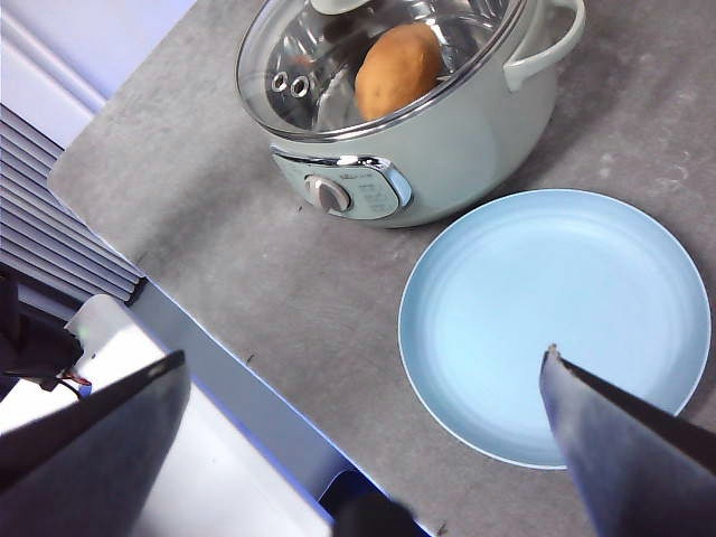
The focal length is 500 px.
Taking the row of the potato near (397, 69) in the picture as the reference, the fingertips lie below it.
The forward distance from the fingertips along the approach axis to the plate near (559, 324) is 20 centimetres.
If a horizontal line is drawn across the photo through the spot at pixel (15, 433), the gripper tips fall above it.
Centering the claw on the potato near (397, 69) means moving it 3 centimetres to the right and 7 centimetres up.
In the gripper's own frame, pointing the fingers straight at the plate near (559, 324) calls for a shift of 14 centimetres to the right and 9 centimetres down.
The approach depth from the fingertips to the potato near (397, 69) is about 31 centimetres.
